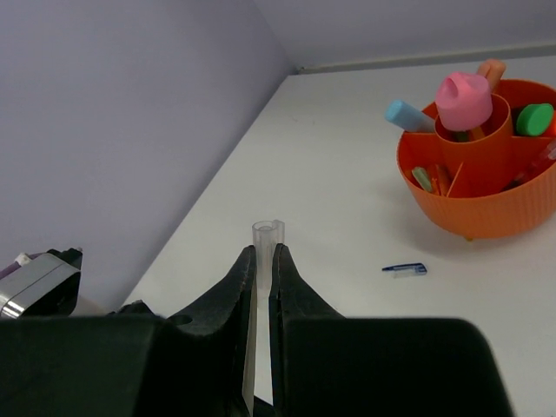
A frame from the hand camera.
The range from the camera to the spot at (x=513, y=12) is 47 centimeters.
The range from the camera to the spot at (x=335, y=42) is 70 centimeters.
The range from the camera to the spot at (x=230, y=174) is 72 centimeters.
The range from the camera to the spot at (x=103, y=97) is 59 centimeters.
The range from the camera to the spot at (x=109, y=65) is 59 centimeters.
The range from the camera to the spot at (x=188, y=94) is 69 centimeters.
